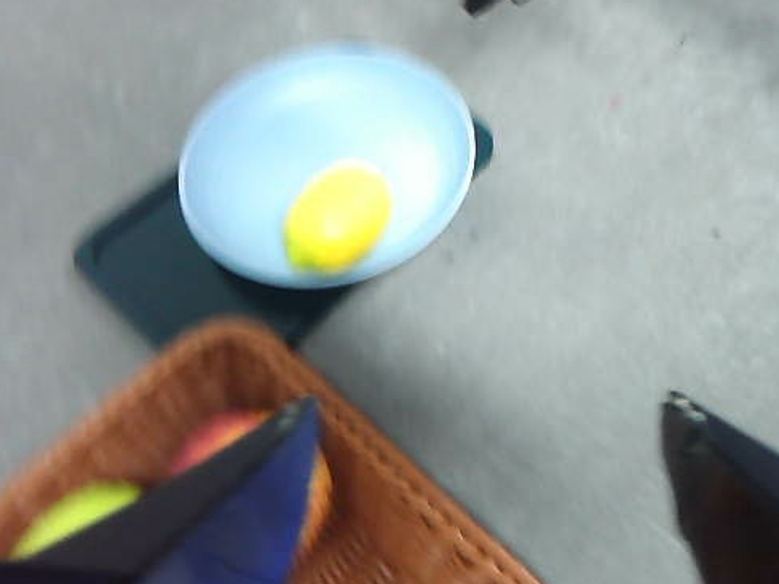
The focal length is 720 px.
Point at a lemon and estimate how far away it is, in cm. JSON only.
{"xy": [337, 217], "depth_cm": 45.6}
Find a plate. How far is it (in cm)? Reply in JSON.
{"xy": [256, 144], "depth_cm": 54.1}
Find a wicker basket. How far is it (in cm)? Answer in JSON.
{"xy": [367, 543], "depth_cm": 38.8}
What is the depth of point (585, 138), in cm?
54.6
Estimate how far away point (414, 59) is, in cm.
59.3
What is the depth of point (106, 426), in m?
0.37
